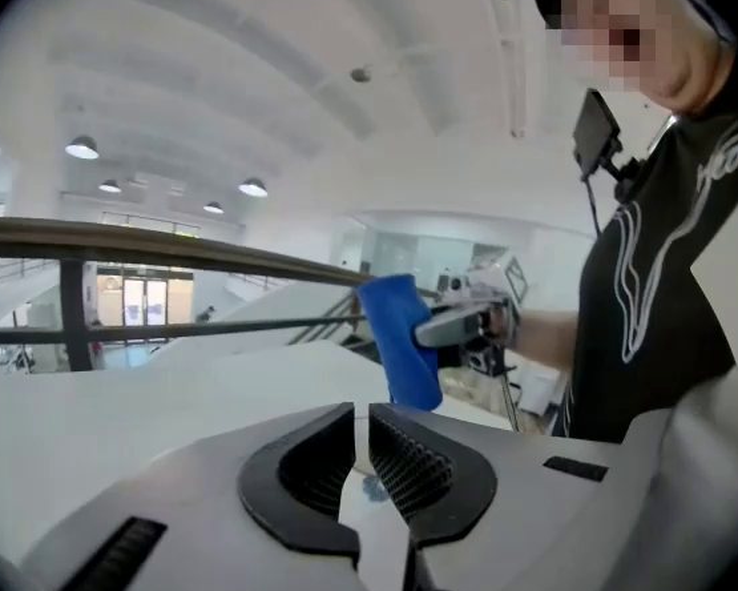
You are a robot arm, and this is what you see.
the surface at (411, 249) depth value - 5.67 metres
deeper of the surface at (411, 237) and the surface at (287, 137) - the surface at (411, 237)
true distance the surface at (378, 148) to the surface at (287, 137) - 1.98 metres
distance camera to the surface at (384, 345) - 0.20 metres
viewer distance to the surface at (378, 148) - 3.76 metres
distance from camera to the surface at (512, 209) - 2.71 metres
estimated depth of the surface at (371, 123) - 3.39 metres
Euclidean the surface at (512, 209)–the surface at (411, 237) - 3.11 metres
